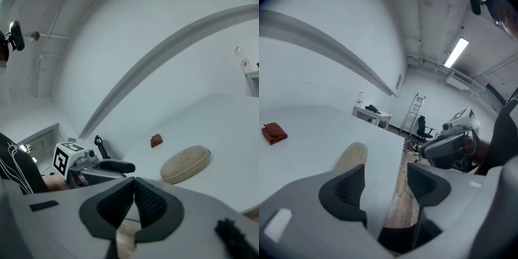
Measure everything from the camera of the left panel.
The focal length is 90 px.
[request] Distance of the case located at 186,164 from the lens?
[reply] Approximately 7.3 in.
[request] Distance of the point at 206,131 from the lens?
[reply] Approximately 12.1 in.
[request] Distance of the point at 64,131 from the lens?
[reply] Approximately 73.0 in.
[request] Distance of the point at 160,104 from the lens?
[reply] Approximately 39.3 in.
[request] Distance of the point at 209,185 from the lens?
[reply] Approximately 5.2 in.
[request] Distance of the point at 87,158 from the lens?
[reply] Approximately 7.9 in.
